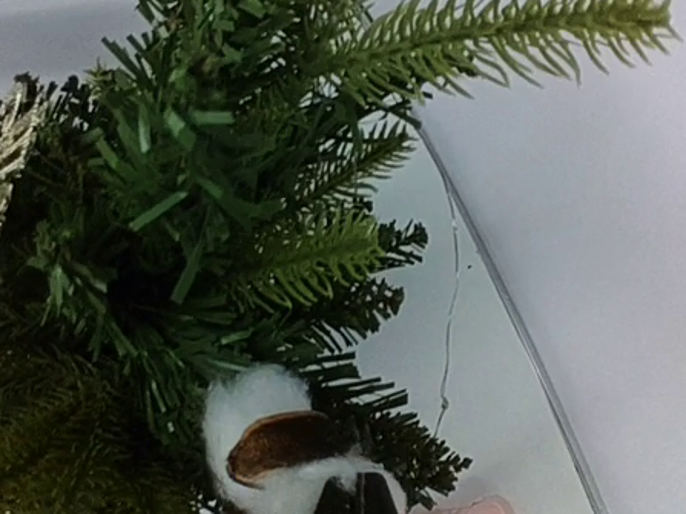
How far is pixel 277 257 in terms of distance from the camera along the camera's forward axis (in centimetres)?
12.3

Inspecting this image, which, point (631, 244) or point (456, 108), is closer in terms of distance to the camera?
point (631, 244)

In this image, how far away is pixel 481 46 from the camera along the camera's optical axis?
0.082 metres

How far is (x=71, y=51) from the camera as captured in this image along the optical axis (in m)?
0.520

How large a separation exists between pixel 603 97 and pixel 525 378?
302 mm

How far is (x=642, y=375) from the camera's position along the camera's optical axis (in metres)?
0.447

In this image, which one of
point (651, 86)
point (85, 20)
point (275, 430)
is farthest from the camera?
point (85, 20)

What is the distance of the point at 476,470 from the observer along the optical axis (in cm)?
47.8

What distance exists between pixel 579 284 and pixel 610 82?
0.204m

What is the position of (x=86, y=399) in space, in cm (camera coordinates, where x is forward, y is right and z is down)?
(13.5, -7.3, 4.1)

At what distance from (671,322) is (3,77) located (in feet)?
2.364

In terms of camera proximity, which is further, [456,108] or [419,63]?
[456,108]

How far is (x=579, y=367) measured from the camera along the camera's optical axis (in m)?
0.521

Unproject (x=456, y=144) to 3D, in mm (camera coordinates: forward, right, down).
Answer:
(613, 136, -134)

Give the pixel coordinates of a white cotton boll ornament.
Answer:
(246, 416)

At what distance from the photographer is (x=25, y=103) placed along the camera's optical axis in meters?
0.134

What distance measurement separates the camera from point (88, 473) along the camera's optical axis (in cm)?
11.0

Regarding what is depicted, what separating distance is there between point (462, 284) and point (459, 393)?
0.121 m
